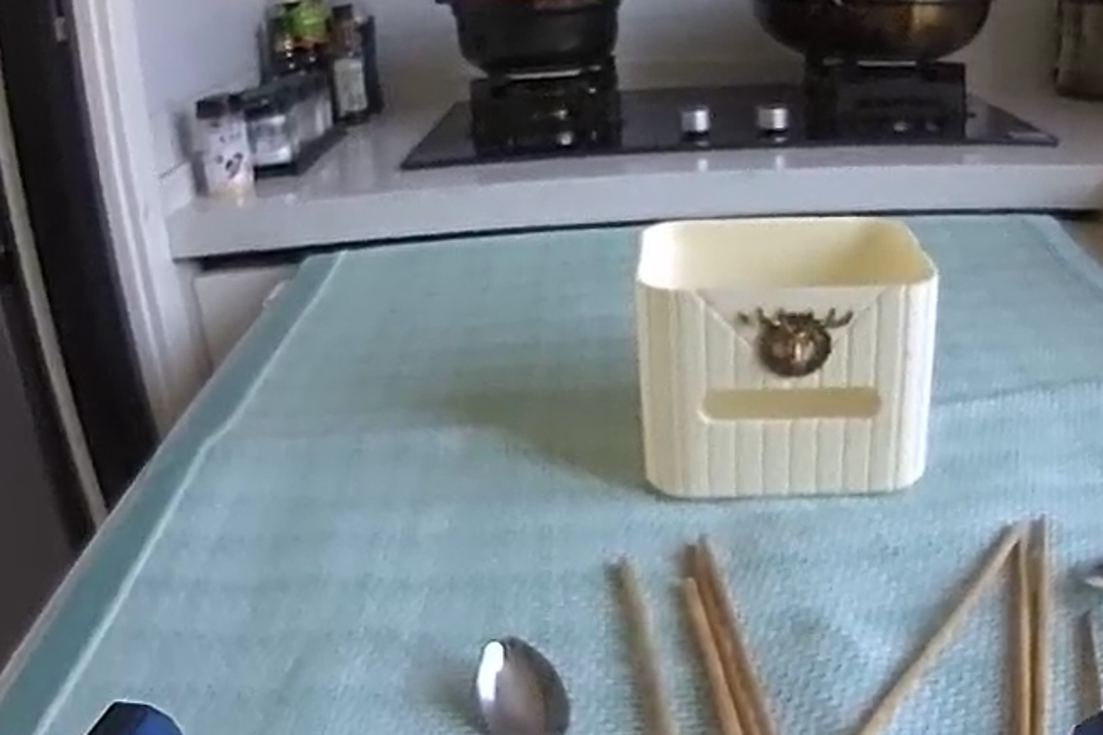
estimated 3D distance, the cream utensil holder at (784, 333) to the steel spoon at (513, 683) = 23 cm
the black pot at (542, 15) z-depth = 119 cm
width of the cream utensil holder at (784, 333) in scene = 16 cm
